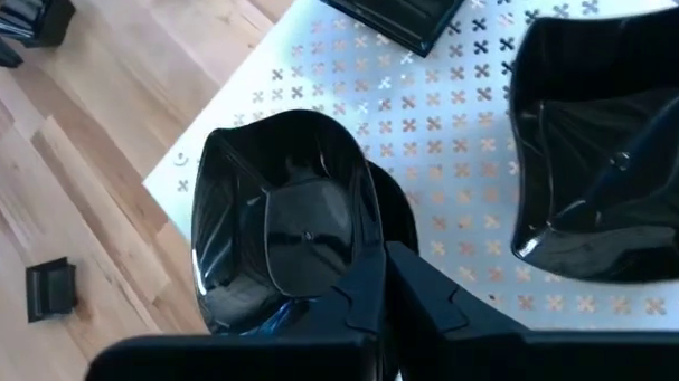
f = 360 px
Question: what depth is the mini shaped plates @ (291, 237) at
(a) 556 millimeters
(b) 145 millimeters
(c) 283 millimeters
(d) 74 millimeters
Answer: b

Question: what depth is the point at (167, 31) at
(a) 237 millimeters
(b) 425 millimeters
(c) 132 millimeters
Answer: b

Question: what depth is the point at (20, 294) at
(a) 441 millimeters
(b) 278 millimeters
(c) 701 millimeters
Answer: a

